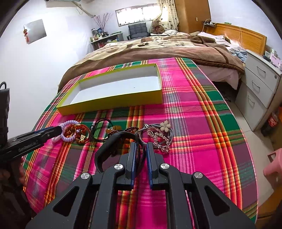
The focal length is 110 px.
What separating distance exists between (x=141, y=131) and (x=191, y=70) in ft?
0.870

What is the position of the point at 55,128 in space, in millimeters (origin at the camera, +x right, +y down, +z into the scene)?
(-162, 20, 161)

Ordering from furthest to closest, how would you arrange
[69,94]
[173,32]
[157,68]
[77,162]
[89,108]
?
[173,32]
[69,94]
[157,68]
[89,108]
[77,162]

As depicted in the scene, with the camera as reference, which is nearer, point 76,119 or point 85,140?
point 85,140

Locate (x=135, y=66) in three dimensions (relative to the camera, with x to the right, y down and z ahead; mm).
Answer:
(-16, -155, 299)

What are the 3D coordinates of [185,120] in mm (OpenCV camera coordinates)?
(77, 3, 173)

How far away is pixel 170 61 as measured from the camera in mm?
364

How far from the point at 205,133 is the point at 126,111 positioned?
151mm

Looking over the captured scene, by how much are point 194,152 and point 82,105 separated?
0.237 metres

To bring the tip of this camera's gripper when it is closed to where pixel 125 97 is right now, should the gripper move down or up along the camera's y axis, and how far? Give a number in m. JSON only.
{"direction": "up", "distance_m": 0.075}

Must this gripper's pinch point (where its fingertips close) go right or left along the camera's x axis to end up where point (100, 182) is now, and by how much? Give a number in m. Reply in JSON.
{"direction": "left", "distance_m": 0.027}

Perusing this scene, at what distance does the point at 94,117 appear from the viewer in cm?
22.1

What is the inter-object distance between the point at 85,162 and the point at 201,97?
0.833 ft

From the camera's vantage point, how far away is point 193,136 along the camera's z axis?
0.492 feet

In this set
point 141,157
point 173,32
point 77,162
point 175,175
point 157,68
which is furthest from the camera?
point 173,32

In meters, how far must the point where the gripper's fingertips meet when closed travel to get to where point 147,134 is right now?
0.042

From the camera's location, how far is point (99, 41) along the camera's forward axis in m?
2.130

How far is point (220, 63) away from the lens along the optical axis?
55.3 cm

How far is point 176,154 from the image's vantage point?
13.7 centimetres

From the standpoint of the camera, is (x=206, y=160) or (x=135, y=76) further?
(x=135, y=76)

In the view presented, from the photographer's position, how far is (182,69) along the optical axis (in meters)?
0.303

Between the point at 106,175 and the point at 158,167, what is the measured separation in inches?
1.53

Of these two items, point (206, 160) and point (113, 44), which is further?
point (113, 44)

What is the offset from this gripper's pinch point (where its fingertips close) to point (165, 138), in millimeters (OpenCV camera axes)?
(34, -8, 20)

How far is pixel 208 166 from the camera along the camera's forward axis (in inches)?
4.45

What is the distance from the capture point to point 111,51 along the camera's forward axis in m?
0.875

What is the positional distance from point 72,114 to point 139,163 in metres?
0.232
